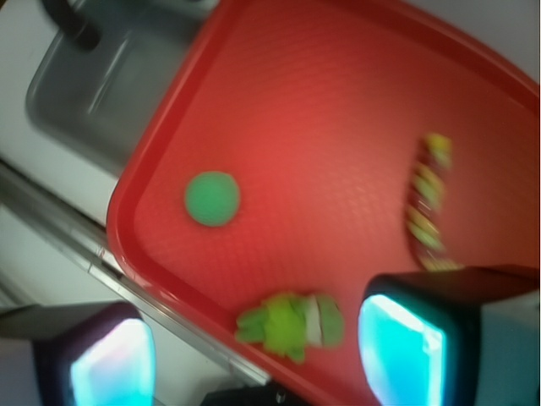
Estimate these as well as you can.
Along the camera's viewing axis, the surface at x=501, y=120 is 19.8 centimetres out.
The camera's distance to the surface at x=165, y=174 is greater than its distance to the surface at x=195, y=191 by 3.7 centimetres.
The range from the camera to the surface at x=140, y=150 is 22.8 centimetres.
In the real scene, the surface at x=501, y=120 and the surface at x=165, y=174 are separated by 27.3 centimetres, point to point.
